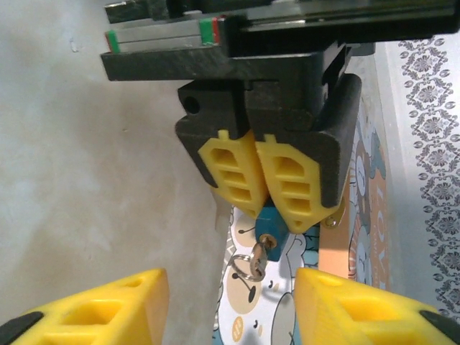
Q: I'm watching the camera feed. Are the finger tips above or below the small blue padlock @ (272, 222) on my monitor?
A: below
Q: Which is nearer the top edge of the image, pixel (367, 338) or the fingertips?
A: the fingertips
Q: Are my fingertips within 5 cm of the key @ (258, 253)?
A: yep
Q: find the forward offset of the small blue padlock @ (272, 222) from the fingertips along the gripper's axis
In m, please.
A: 0.027
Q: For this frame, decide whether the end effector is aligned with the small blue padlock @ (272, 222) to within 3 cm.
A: yep
